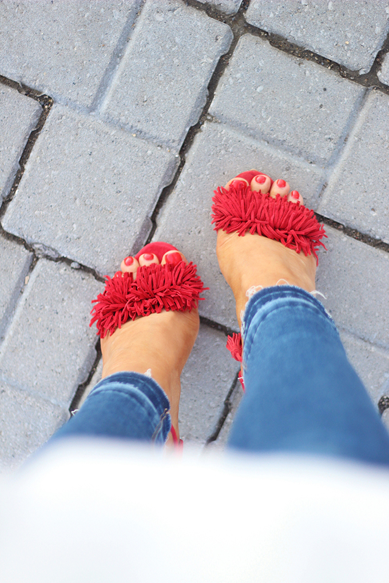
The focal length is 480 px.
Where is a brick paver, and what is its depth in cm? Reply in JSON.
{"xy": [285, 100], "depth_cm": 52.1}
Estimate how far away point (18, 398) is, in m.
0.544
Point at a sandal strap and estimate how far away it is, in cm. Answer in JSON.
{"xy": [146, 294], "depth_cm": 50.1}
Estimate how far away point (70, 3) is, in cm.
52.6
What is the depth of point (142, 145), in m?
0.528
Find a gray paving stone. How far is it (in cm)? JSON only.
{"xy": [198, 195], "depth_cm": 53.1}
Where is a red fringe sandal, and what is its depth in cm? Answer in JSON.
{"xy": [264, 224], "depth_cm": 50.5}
